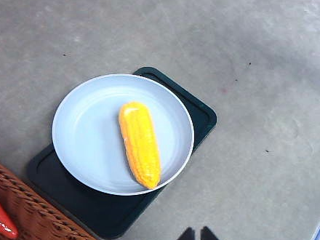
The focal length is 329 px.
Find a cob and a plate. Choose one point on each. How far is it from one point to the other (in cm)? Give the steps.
Cob: pixel (139, 144), depth ~ 46.8 cm
Plate: pixel (87, 137), depth ~ 49.8 cm
Offset in the image plane ~ 8.5 cm
Depth offset = 49.8 - 46.8 = 3.0 cm
Straight-line distance = sqrt(offset in the image plane**2 + depth offset**2) = sqrt(8.5**2 + 3.0**2) = 9.0 cm
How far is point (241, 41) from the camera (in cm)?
66.7
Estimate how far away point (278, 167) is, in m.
0.55
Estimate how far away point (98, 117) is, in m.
0.52
